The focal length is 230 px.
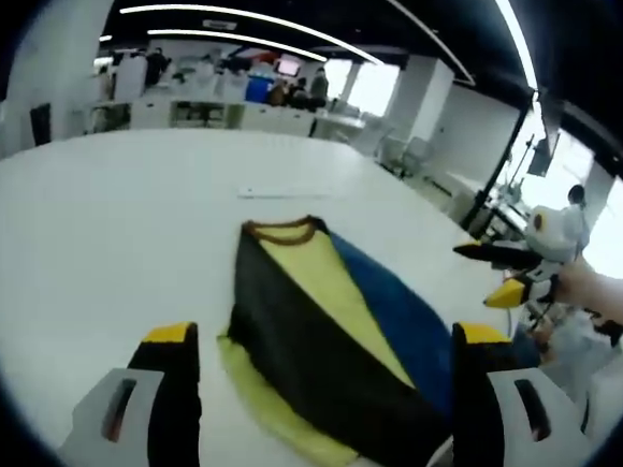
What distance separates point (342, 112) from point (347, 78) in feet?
11.182

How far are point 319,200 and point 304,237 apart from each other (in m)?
0.187

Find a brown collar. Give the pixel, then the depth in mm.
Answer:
(283, 230), 419 mm

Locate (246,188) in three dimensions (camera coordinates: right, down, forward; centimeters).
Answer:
(-15.4, -10.5, 51.5)

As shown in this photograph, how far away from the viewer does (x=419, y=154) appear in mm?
3317

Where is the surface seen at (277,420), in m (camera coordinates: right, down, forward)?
(-0.035, 0.176, 0.160)

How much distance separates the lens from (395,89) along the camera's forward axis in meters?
4.971

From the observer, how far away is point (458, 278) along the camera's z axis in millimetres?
454

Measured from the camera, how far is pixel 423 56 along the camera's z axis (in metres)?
2.964

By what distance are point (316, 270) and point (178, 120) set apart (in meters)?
4.837

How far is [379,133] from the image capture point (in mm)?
2356

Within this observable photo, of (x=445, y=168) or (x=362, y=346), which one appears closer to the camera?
(x=362, y=346)

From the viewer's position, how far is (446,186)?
4.379 metres

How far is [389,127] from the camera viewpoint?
2312 mm

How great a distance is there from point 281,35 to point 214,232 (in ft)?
25.533

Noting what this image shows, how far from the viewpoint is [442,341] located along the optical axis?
0.264 m

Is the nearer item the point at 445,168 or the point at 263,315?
the point at 263,315
